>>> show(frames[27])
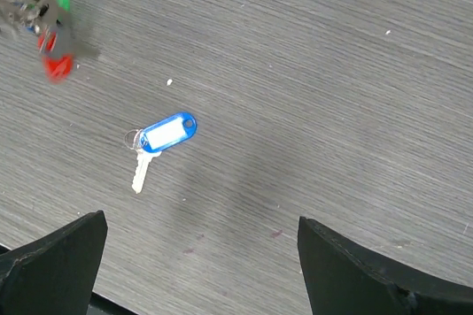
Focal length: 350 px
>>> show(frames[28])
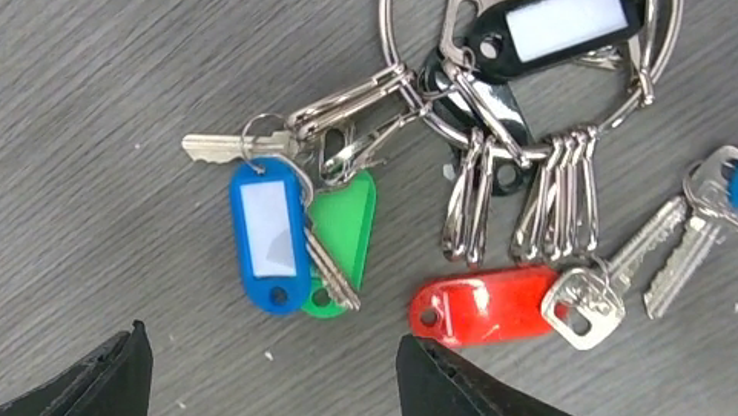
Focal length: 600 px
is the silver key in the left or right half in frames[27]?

left

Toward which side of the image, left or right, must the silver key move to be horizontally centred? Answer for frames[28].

left

